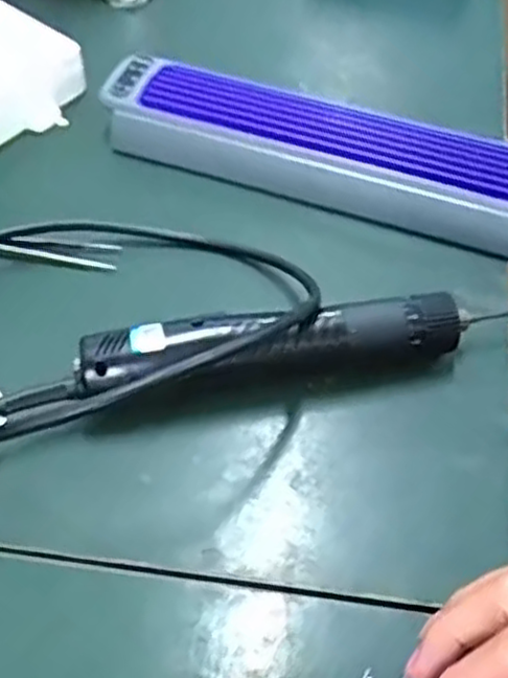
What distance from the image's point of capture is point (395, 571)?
13.93 inches

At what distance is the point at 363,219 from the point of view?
50.0 centimetres

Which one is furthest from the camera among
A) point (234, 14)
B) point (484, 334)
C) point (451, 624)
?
point (234, 14)

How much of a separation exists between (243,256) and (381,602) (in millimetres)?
221

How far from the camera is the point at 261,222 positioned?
520mm

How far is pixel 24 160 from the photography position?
538mm

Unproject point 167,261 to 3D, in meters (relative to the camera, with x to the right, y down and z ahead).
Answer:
(-0.051, -0.044, 0.468)

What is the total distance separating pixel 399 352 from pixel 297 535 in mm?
110

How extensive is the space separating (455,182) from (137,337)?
0.224 meters

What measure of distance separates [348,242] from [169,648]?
0.940 feet

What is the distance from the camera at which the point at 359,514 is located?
0.371 meters

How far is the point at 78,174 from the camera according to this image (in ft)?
1.768

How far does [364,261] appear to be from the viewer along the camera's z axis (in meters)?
0.511

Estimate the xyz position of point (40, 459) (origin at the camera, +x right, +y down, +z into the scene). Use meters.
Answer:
(-0.105, 0.060, 0.377)

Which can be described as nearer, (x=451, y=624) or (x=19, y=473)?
(x=451, y=624)

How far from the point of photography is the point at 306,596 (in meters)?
0.338

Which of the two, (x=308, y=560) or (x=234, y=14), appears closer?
(x=308, y=560)

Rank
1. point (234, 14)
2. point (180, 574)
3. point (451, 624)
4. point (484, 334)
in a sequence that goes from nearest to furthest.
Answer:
point (451, 624), point (180, 574), point (484, 334), point (234, 14)

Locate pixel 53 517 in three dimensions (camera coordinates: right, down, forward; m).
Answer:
(-0.097, 0.087, 0.366)

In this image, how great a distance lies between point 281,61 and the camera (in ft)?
2.337
